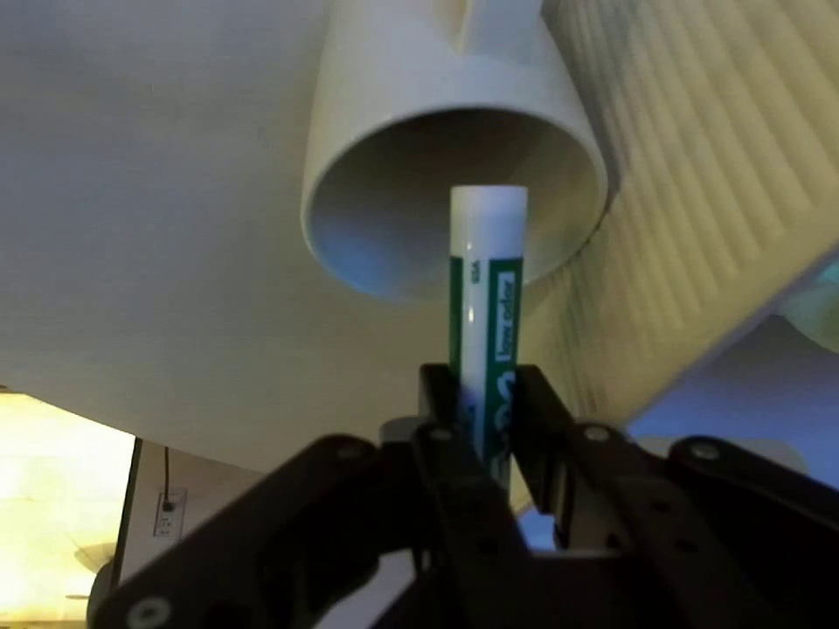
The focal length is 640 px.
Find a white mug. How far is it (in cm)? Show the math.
Pixel: (390, 97)
Opposite edges: (307, 149), (599, 149)
Size in pixels = 599 - 307 = 292 px
Actual size ~ 7.2 cm
Depth = focal length * actual size / size in pixels = 640 * 7.2 / 292 = 15.8 cm
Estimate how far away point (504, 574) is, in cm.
8.2
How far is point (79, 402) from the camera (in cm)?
51.7
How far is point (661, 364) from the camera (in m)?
0.136
